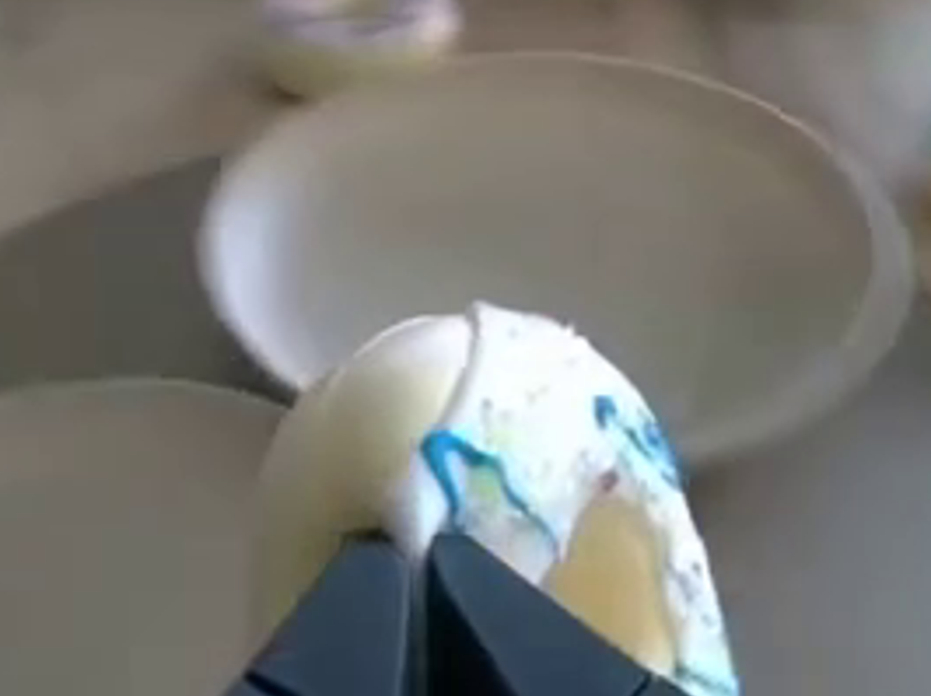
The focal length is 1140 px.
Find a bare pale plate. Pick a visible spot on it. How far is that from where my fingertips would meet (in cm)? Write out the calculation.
Where the fingertips would meet: pixel (426, 581), depth ~ 10.9 cm
Bare pale plate: pixel (589, 190), depth ~ 37.6 cm
Forward = object depth - fingertip depth = 37.6 - 10.9 = 26.7 cm
Right of the fingertips ~ 8.0 cm
Down from the fingertips ~ -8.4 cm
Total distance = sqrt(forward**2 + right**2 + down**2) = sqrt(26.7**2 + 8.0**2 + (-8.4)**2) = 29.1 cm
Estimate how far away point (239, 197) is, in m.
0.344
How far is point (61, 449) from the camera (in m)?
0.300
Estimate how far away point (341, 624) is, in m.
0.083
